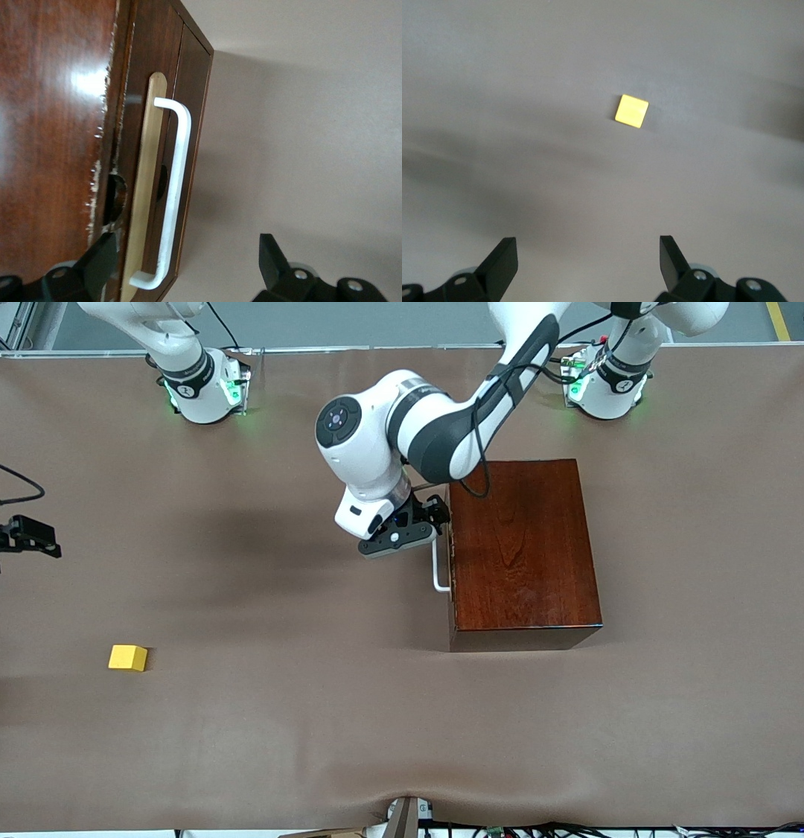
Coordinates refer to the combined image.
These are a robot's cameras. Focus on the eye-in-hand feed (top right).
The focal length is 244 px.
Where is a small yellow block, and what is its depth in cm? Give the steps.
Location: (630, 111)
Opposite edges: (616, 106), (644, 115)
Apparent span = √((644 - 616)² + (115 - 106)²) = 29 px
Actual span ≈ 5.4 cm
Distance = focal length × actual span / apparent span = 244 × 5.4 / 29 = 45.4 cm
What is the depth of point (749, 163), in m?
0.500
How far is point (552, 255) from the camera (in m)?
0.555
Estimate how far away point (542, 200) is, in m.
0.531
